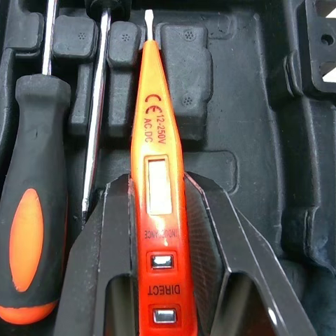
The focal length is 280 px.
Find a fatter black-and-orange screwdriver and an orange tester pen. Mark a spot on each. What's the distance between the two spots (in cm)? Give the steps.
Fatter black-and-orange screwdriver: at (30, 230), depth ~ 9.3 cm
Orange tester pen: at (153, 126), depth ~ 9.9 cm
Gap in the image plane ~ 5.5 cm
Depth gap = 9.9 - 9.3 = 0.6 cm
Distance = sqrt(gap in the image plane**2 + depth gap**2) = sqrt(5.5**2 + 0.6**2) = 5.5 cm
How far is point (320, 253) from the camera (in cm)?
10.0
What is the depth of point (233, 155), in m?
0.124
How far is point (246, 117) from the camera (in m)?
0.126
